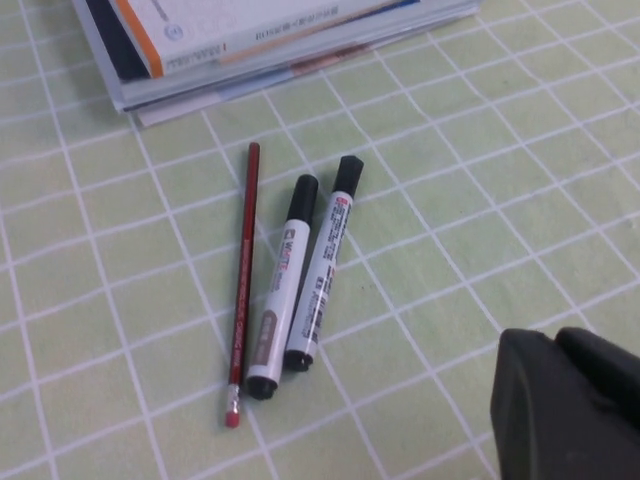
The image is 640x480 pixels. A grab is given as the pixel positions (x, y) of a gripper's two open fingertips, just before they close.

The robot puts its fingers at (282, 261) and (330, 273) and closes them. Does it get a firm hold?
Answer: No

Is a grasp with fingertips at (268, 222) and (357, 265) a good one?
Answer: Yes

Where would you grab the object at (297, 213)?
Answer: [[259, 258], [354, 277]]

